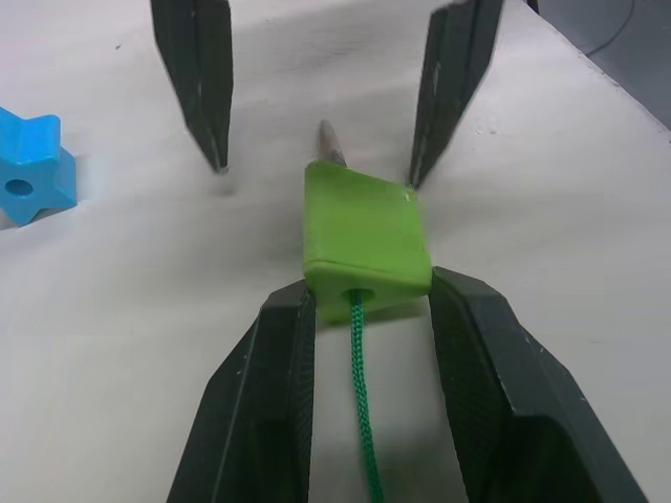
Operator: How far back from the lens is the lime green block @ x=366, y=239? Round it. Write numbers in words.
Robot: Nine centimetres.
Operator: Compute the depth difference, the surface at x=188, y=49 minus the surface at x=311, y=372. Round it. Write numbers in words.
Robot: Three centimetres.
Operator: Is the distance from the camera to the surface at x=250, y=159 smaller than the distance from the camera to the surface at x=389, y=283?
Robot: No.
